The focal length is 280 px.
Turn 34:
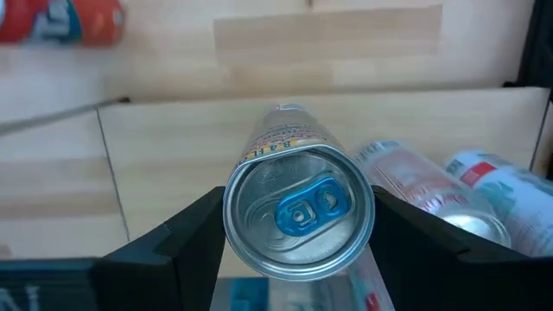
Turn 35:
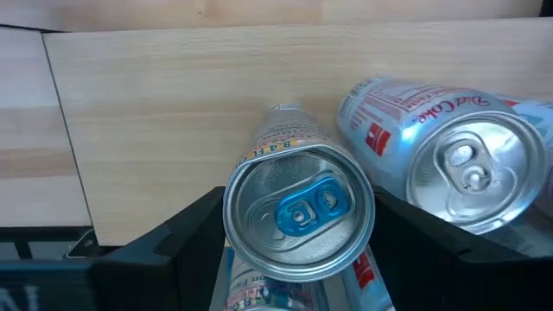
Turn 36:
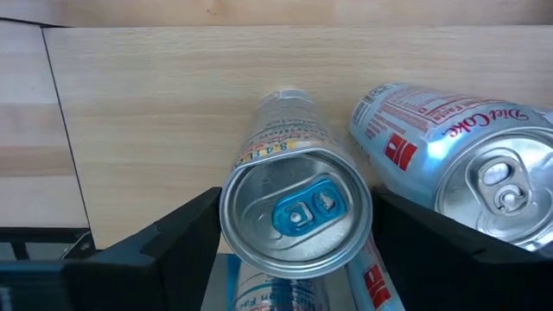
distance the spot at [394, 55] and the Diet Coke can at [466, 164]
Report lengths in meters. 0.132 m
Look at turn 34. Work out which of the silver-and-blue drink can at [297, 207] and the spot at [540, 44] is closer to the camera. the silver-and-blue drink can at [297, 207]
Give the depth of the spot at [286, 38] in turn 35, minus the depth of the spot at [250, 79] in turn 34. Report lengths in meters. -0.079 m
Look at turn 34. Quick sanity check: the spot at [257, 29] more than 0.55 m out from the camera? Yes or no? no
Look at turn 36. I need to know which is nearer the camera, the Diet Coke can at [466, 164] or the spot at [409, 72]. the Diet Coke can at [466, 164]
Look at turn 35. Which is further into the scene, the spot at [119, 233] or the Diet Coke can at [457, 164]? the spot at [119, 233]
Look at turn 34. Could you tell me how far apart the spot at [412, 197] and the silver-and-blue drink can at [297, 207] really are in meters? 0.102 m
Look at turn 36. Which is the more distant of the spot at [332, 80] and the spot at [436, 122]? the spot at [332, 80]
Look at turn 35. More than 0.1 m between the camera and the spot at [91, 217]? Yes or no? yes
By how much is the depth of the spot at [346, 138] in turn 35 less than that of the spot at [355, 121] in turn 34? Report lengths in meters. 0.072 m
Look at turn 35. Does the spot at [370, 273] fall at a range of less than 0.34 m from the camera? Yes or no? yes
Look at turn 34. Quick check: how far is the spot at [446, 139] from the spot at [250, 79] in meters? 0.201 m
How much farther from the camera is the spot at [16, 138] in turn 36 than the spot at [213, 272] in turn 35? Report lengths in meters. 0.198 m
